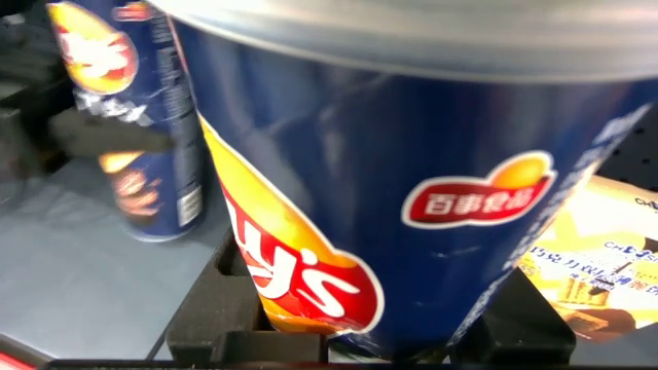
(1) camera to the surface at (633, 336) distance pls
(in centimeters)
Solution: 29.3 cm
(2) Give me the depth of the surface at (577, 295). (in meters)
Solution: 0.243 m
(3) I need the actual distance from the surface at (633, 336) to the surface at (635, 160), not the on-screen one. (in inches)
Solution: 6.1 in
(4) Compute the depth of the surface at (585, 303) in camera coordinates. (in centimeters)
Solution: 24.6 cm
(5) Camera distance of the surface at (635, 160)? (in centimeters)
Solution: 29.6 cm
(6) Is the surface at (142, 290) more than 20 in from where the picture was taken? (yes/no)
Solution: No
